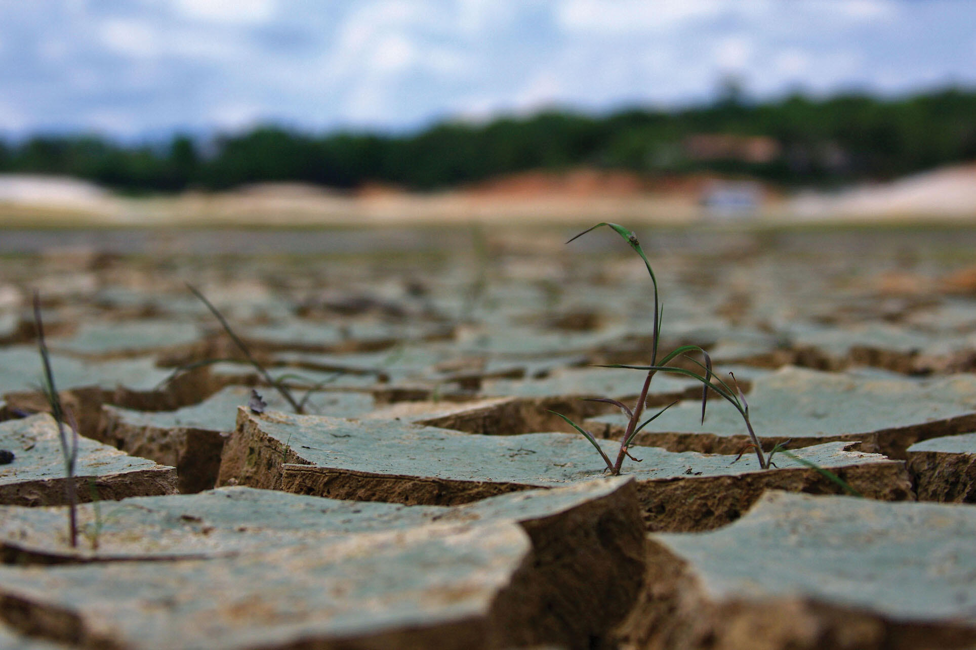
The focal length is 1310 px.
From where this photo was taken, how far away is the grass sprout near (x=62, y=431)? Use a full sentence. The camera's distance to the grass sprout near (x=62, y=431) comes out to 50.6 cm.
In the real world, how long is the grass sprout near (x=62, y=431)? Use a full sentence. Based on the photo, the length of the grass sprout near (x=62, y=431) is estimated at 10.0 cm.
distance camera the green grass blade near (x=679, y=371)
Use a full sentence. From the lens, the green grass blade near (x=679, y=371) is about 54.0 cm away.
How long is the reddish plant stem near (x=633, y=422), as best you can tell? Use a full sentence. Lengthwise, the reddish plant stem near (x=633, y=422) comes in at around 4.7 cm.
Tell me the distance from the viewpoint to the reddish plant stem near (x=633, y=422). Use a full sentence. The distance between the lens and the reddish plant stem near (x=633, y=422) is 55.1 cm.
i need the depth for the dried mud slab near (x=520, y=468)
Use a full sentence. The distance from the camera to the dried mud slab near (x=520, y=468) is 58.7 cm.
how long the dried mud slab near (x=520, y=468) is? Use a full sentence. At its longest, the dried mud slab near (x=520, y=468) measures roughly 29.9 cm.
